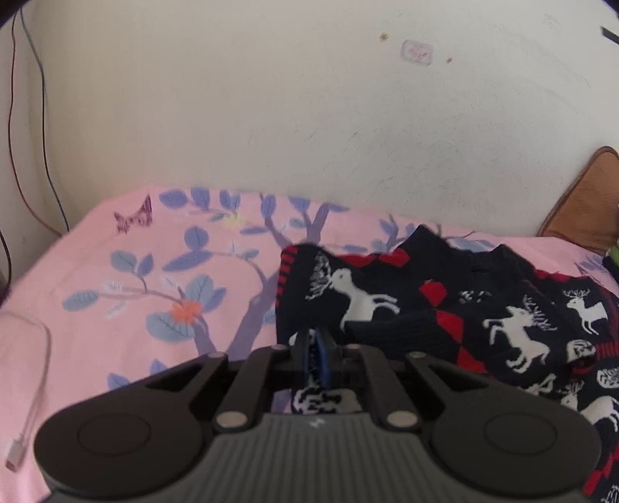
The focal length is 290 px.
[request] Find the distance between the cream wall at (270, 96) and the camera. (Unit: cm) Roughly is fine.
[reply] 27 centimeters.
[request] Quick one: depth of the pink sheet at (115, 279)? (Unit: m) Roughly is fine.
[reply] 0.21 meters.
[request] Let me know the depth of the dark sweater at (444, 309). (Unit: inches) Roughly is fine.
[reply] 7 inches.
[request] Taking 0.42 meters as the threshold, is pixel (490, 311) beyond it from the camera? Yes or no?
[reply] No.
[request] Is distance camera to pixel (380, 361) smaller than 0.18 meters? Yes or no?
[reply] Yes.
